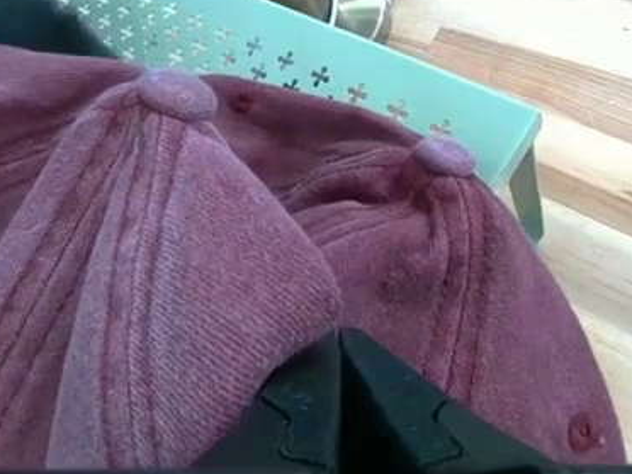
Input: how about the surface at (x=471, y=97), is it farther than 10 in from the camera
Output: nope
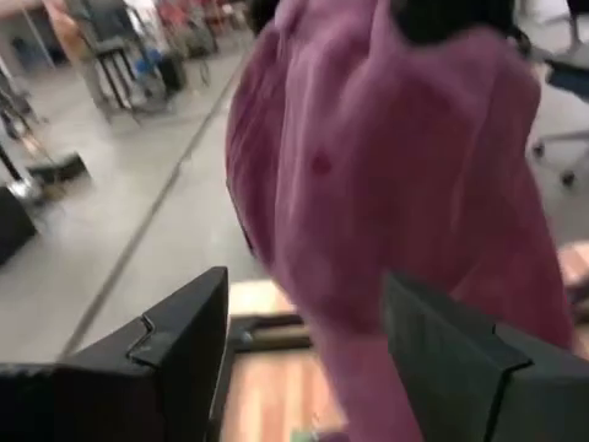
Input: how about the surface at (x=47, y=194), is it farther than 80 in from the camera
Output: yep
